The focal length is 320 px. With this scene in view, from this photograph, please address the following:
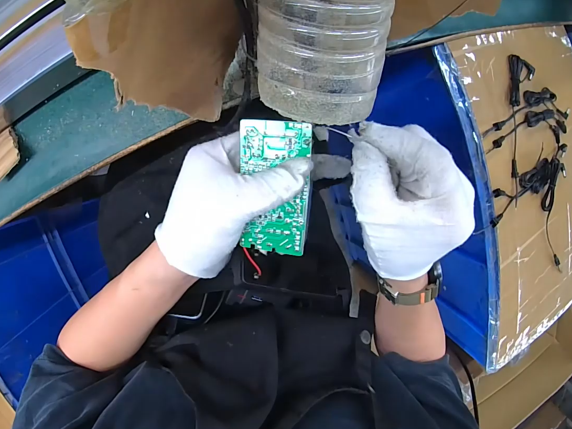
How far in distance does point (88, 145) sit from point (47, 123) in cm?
5.3

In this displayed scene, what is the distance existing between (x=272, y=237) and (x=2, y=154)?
10.60 inches

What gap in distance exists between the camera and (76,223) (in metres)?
0.674

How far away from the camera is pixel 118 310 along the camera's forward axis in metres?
0.245

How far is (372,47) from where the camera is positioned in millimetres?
122

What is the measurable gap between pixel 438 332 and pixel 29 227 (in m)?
0.743

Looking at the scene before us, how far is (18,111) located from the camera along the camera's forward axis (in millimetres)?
221

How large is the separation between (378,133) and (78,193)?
2.567ft

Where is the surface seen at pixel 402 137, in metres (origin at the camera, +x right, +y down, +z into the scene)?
(0.063, -0.040, 0.158)

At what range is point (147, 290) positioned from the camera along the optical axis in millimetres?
234

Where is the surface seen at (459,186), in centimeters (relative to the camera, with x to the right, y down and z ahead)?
(9.8, -1.6, 15.9)

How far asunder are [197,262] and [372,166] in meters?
0.127

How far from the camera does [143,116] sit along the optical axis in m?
0.250

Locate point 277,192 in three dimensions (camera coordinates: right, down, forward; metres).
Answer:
(-0.005, -0.012, 0.182)

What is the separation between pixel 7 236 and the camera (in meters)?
0.432

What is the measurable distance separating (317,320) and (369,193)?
0.189m

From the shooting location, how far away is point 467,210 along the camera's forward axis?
6.54 inches

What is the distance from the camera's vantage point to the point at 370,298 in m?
0.338
